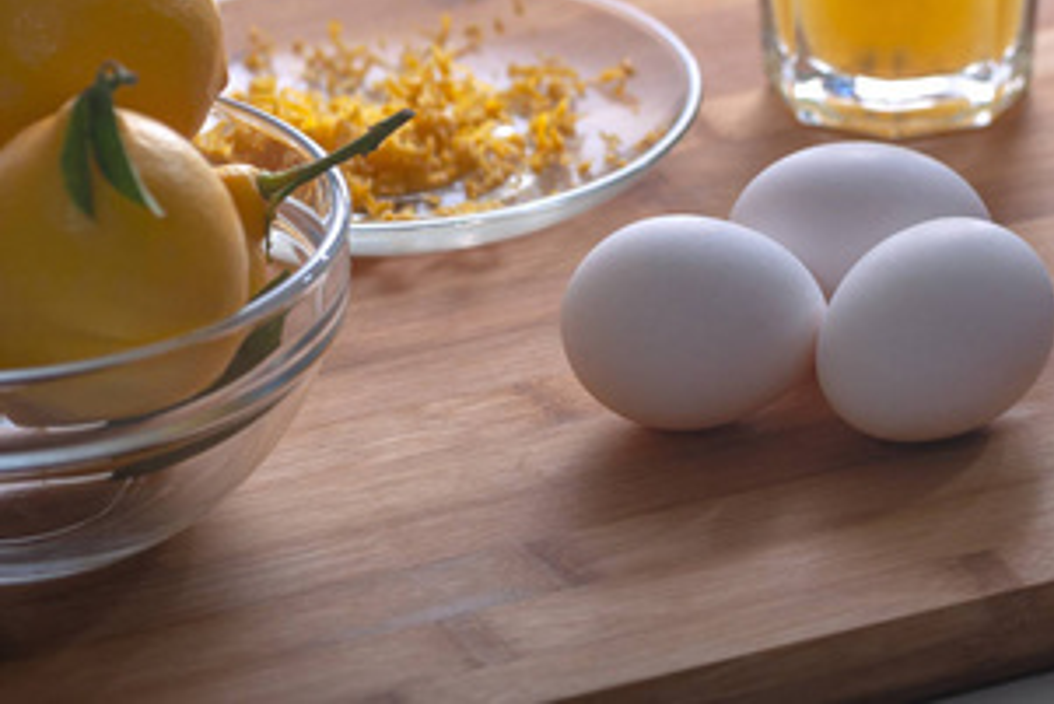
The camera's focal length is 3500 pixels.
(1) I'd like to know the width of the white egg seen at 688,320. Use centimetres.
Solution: 4.6
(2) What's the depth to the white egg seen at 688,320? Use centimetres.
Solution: 75.4
